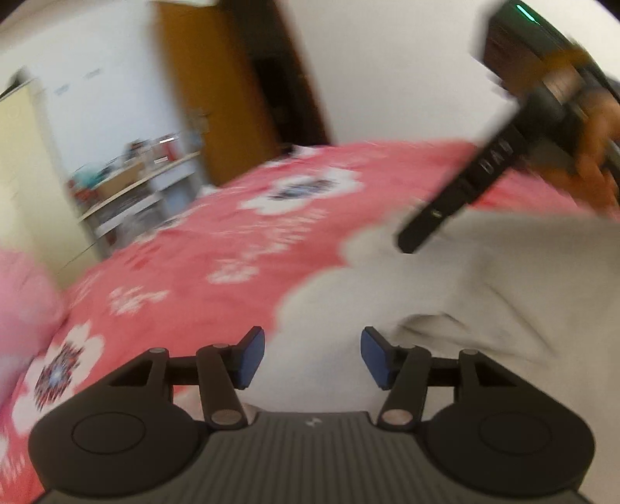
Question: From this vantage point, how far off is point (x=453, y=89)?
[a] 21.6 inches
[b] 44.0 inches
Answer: [b]

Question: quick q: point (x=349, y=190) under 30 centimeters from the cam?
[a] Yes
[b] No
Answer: [b]

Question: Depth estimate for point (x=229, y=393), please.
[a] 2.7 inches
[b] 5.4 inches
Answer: [a]

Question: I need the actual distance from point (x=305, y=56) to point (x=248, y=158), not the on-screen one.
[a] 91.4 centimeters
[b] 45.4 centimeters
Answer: [a]

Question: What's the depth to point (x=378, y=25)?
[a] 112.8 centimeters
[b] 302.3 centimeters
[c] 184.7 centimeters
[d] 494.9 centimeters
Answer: [a]

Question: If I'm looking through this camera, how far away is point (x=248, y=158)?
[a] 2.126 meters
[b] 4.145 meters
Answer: [a]

